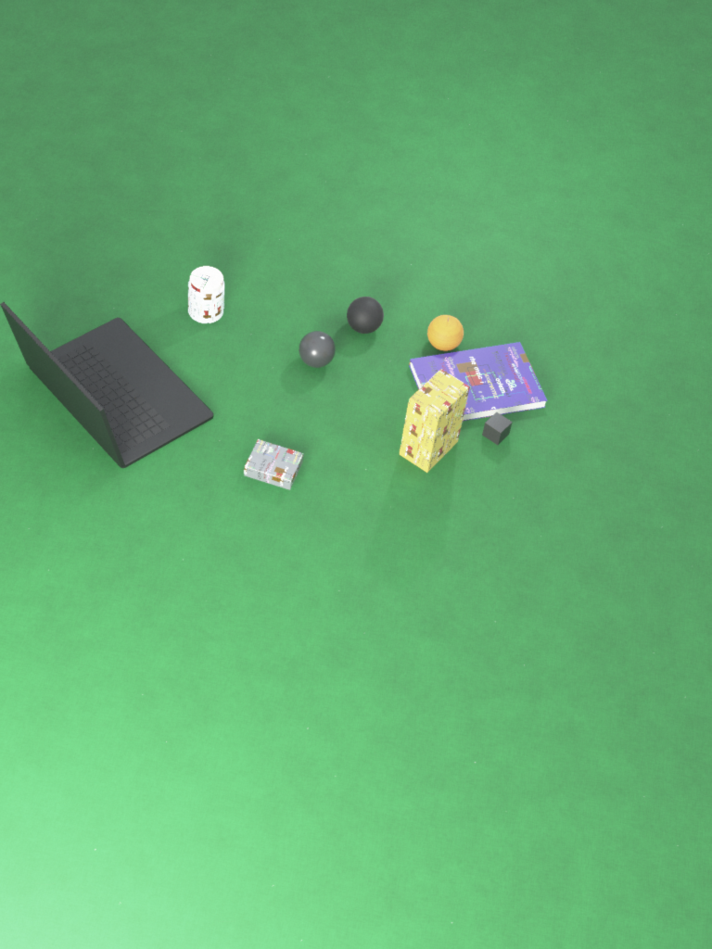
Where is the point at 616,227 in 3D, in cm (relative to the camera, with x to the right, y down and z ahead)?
(56.4, -53.6, 342.5)

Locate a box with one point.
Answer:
(273, 464)

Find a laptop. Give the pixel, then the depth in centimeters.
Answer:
[119, 385], 300.3 centimeters

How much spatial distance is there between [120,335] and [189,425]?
0.263 meters

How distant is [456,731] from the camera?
2624 mm

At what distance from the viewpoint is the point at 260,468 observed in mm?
2893

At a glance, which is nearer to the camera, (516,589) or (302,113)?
(516,589)

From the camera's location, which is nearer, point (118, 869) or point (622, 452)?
point (118, 869)

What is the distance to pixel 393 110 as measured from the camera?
141.75 inches

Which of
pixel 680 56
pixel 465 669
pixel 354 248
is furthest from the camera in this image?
pixel 680 56

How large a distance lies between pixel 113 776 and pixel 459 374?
106.4 cm

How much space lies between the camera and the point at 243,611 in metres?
2.732

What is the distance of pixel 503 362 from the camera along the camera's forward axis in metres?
3.121

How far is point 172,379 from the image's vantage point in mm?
3027

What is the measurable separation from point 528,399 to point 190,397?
65.4 centimetres

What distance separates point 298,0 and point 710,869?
2.319 metres

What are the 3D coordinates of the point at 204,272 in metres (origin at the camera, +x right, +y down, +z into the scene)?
(-0.297, -0.395, 3.089)

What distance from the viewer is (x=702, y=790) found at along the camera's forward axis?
2598 millimetres

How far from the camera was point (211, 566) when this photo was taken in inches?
109.56
